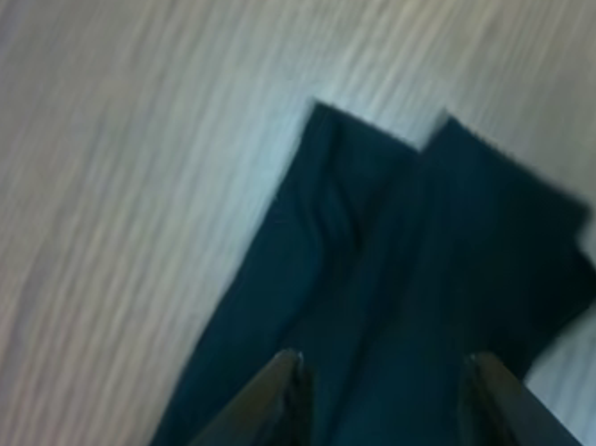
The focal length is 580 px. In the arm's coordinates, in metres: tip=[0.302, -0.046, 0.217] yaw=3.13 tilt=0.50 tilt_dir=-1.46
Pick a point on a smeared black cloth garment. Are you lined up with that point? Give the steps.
Smeared black cloth garment: at (414, 268)
Spot straight below the gripper: (413, 259)
Error right in the image ≈ 0.001 m
Error up in the image ≈ -0.005 m
Image right, in the arm's axes = (cos(yaw), sin(yaw)) = (cos(3.13), sin(3.13)) = (-1.000, 0.012)
Image up, in the arm's axes = (-sin(yaw), cos(yaw)) = (-0.012, -1.000)
Move = error right × image right + error up × image up = 0.001 × (-1.000, 0.012) + (-0.005) × (-0.012, -1.000) = (-0.001, 0.005) m
New position = tip + move = (0.302, -0.046) + (-0.001, 0.005) = (0.301, -0.041) m
Distance to move = √((-0.001)² + 0.005²) = 0.005 m
Lined up (within 0.02 m)? 0.005 < 0.02, so yes
